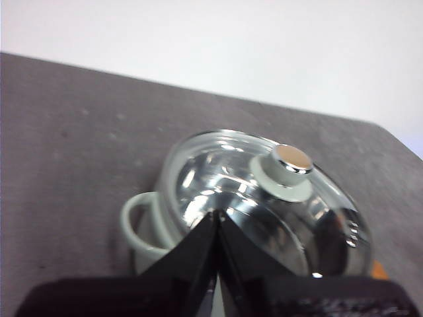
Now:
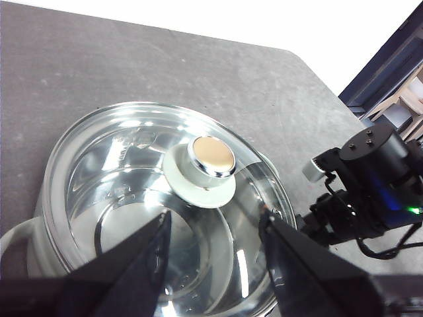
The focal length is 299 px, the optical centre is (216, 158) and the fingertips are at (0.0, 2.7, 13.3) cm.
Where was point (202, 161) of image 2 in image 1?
[283, 160]
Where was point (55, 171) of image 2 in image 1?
[172, 164]
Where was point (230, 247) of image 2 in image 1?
[301, 256]
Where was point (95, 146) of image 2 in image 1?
[200, 161]
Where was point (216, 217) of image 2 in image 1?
[286, 233]
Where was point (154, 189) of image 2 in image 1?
[236, 209]
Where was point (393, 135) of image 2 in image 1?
out of view
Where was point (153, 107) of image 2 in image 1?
[244, 137]
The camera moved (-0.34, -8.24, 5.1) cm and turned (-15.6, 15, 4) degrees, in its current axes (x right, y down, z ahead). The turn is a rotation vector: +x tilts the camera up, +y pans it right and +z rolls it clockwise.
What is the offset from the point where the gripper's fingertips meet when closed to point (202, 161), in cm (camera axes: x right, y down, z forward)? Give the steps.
Same point in image 1: (283, 160)
Lens distortion: small
Without the rotation = (283, 160) rotated by (15.6, -15, -4) degrees = (201, 75)
Shift in y = 75 − 161 = -86 px
Pixels from centre = 75 − 158 = -83 px
Depth = (focal length × move down − pixels from centre × move ahead) ÷ shift = (299 × (-8.24) − (-83) × 5.1) ÷ (-86) = (-2463.76 − (-423.3)) ÷ (-86) = -2040.46 ÷ (-86) = 23.7 cm
Right of the camera = (x − centre x) × depth ÷ focal length = (202 − 216) × 23.7 ÷ 299 = -1.1 cm
Down from the camera = (y − centre y) × depth ÷ focal length = (161 − 158) × 23.7 ÷ 299 = 0.2 cm
From the fingertips = (right, down, depth) − fingertips = (-1.1, 0.2, 23.7) − (0.0, 2.7, 13.3) = (-1.1, -2.5, 10.4) cm
Between the fingers? no
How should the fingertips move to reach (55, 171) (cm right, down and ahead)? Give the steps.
Same point in image 1: (172, 164)
Lens distortion: small
Without the rotation = (172, 164) rotated by (15.6, -15, -4) degrees = (81, 84)
Shift in y = 84 − 171 = -87 px
Pixels from centre = 84 − 158 = -74 px
Depth = (focal length × move down − pixels from centre × move ahead) ÷ shift = (299 × (-8.24) − (-74) × 5.1) ÷ (-87) = (-2463.76 − (-377.4)) ÷ (-87) = -2086.36 ÷ (-87) = 24.0 cm
Right of the camera ≈ -12.8 cm
Down from the camera ≈ 1.0 cm
From the fingertips = (right, down, depth) − fingertips = (-12.8, 1.0, 24.0) − (0.0, 2.7, 13.3) = (-12.8, -1.7, 10.7) cm
Between the fingers? no
